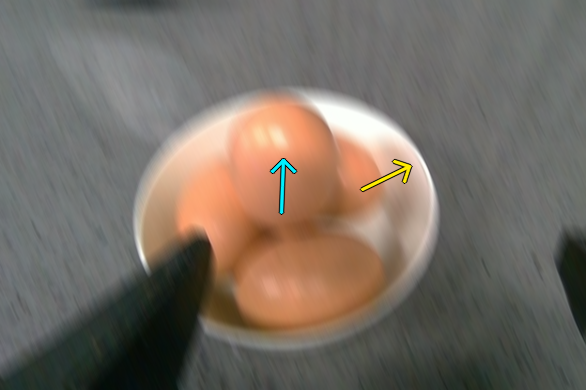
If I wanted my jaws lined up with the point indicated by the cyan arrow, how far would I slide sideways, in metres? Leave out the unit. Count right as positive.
-0.027

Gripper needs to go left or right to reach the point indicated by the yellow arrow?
right

